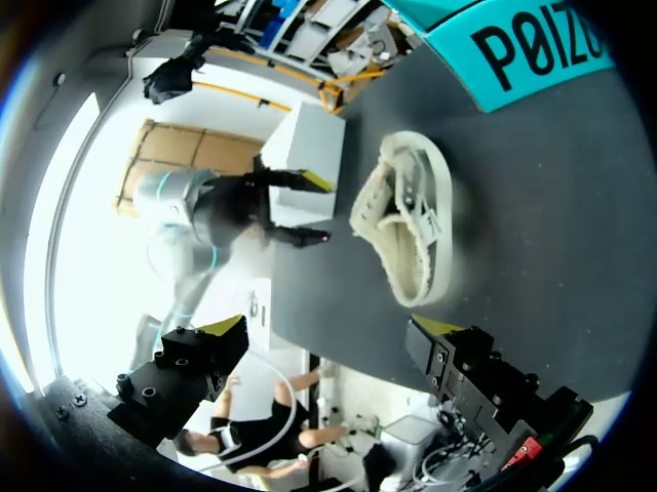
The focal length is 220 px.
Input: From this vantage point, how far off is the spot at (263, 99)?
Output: Around 127.5 centimeters.
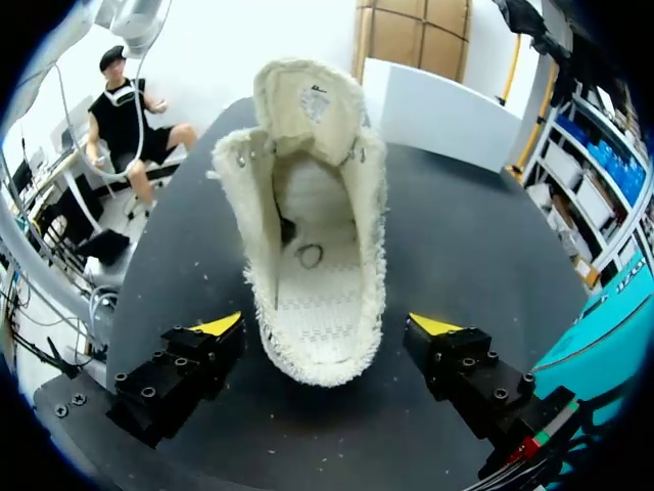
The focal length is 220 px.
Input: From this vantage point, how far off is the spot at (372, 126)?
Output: Around 38.5 centimeters.
